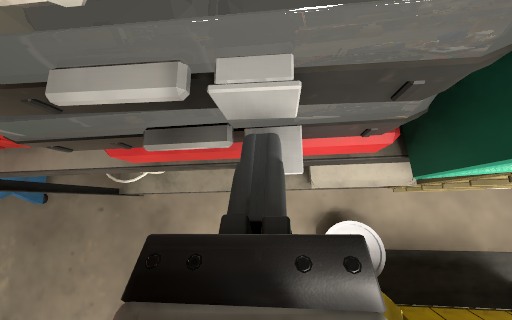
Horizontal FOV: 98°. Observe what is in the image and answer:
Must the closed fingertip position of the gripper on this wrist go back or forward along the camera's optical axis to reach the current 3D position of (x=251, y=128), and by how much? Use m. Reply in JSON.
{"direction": "forward", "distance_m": 0.027}

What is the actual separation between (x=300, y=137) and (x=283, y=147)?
13 millimetres

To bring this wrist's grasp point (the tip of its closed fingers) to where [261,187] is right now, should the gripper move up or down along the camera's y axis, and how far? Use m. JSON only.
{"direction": "down", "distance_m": 0.021}

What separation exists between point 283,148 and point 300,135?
0.015 metres

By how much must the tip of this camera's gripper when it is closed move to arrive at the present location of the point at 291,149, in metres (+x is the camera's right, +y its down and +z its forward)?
(0.020, 0.002, 0.023)

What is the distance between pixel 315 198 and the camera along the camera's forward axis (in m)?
1.045

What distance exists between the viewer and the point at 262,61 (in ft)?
0.309

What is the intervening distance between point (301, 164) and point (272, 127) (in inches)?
1.27

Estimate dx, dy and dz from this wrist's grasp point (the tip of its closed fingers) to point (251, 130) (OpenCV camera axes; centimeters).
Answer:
(-0.7, -1.1, 2.6)

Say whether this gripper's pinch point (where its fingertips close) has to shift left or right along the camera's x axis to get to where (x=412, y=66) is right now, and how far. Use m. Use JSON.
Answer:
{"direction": "right", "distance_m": 0.065}

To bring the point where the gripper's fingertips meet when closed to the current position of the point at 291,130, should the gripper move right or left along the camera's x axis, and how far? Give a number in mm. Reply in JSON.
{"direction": "right", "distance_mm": 20}

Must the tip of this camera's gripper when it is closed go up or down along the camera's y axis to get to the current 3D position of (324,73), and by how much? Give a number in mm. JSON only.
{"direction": "up", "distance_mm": 31}

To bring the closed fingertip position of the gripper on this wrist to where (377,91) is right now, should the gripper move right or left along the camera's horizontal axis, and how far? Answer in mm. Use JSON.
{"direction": "right", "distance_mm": 64}

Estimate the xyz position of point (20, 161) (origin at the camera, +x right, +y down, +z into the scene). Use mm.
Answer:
(-323, 2, 306)

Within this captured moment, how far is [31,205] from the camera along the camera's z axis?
1216 mm

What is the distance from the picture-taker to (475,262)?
91.9cm

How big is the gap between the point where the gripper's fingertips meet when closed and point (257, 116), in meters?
0.017

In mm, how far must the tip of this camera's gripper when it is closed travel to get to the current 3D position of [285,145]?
29

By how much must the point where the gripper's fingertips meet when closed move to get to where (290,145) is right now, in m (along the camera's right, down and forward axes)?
(0.020, -0.001, 0.023)

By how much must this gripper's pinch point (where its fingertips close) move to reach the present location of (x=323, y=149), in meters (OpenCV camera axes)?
(0.064, -0.001, 0.095)
